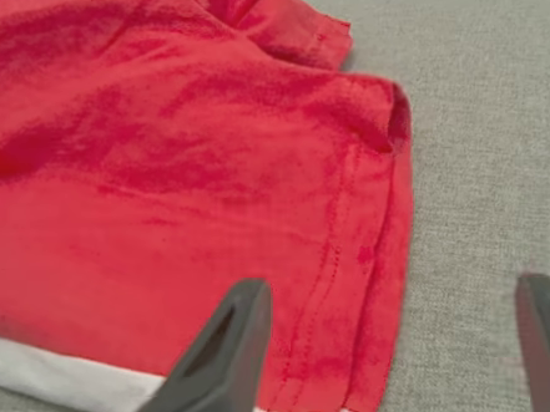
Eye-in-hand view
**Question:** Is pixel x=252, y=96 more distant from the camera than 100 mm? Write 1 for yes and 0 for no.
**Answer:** 1

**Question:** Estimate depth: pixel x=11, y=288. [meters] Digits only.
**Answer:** 0.198

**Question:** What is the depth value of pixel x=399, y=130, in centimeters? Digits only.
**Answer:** 22.8

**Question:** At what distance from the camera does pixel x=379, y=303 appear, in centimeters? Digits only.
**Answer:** 17.9

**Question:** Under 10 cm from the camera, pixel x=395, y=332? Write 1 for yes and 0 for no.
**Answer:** 0

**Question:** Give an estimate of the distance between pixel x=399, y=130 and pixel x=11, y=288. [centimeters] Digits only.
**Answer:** 14.0

